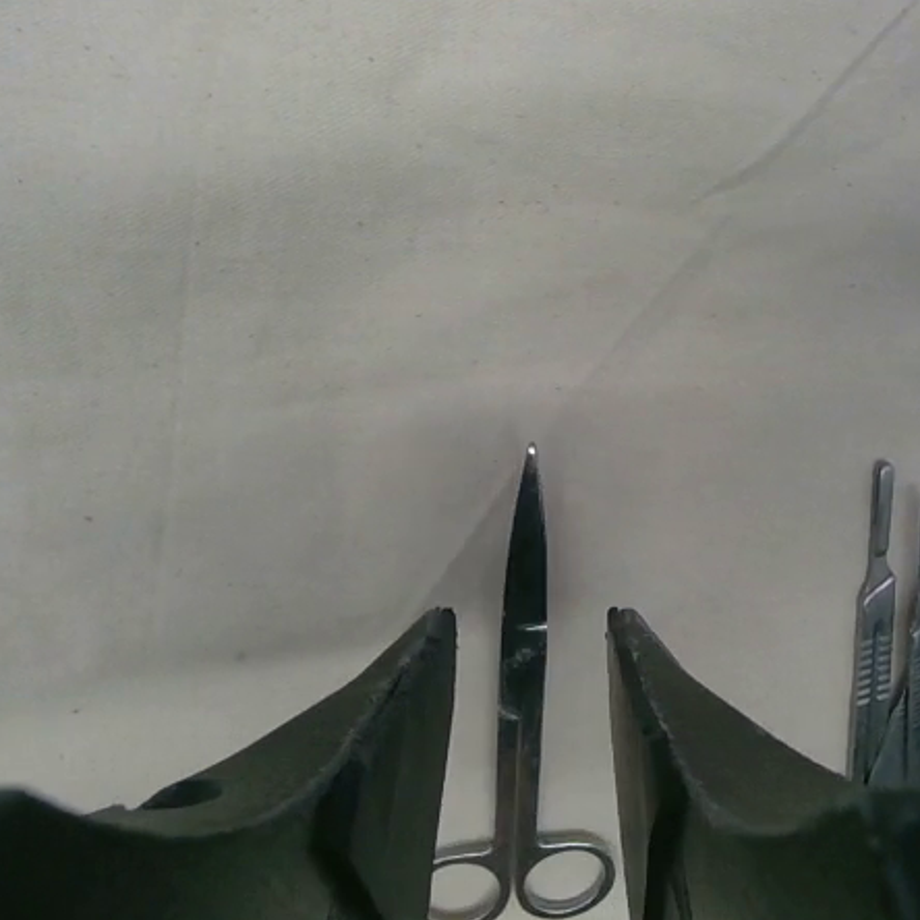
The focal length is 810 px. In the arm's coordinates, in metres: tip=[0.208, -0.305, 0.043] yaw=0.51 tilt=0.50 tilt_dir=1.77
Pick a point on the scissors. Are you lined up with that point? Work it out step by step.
Scissors: at (525, 670)
Going straight down, the gripper lands at: (517, 562)
Offset right in the image ≈ 0.001 m
Offset up in the image ≈ -0.027 m
Image right, in the arm's axes = (cos(yaw), sin(yaw)) = (cos(0.51), sin(0.51)) = (0.873, 0.488)
Image up, in the arm's axes = (-sin(yaw), cos(yaw)) = (-0.488, 0.873)
Move = offset right × image right + offset up × image up = 0.001 × (0.873, 0.488) + (-0.027) × (-0.488, 0.873) = (0.014, -0.023) m
Goal = tip + move = (0.208, -0.305) + (0.014, -0.023) = (0.222, -0.328) m
Length of the move = √(0.014² + (-0.023)²) = 0.027 m
Lined up (within 0.02 m)? 0.027 ≥ 0.02, so no
